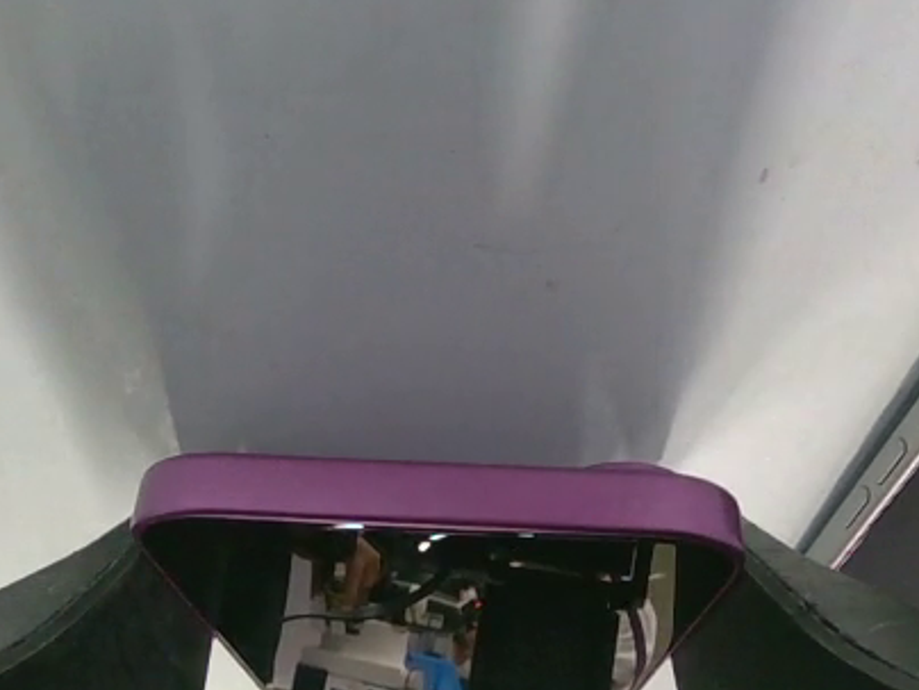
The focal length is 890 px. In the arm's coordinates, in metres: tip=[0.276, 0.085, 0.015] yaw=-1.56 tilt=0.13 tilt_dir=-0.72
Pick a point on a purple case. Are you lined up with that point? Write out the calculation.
Purple case: pixel (440, 627)
Where the gripper would land: (440, 494)
Gap right in the picture ≈ -0.001 m
Gap up in the picture ≈ -0.005 m
Picture right, in the arm's axes = (cos(yaw), sin(yaw)) = (cos(-1.56), sin(-1.56)) = (0.011, -1.000)
Picture up, in the arm's axes = (-sin(yaw), cos(yaw)) = (1.000, 0.011)
Move = gap right · picture right + gap up · picture up = -0.001 · (0.011, -1.000) + (-0.005) · (1.000, 0.011) = (-0.005, 0.001) m
Target = tip + move = (0.276, 0.085) + (-0.005, 0.001) = (0.271, 0.086) m
Distance to move = √((-0.005)² + 0.001²) = 0.005 m
Lined up (within 0.02 m)? 0.005 < 0.02, so yes
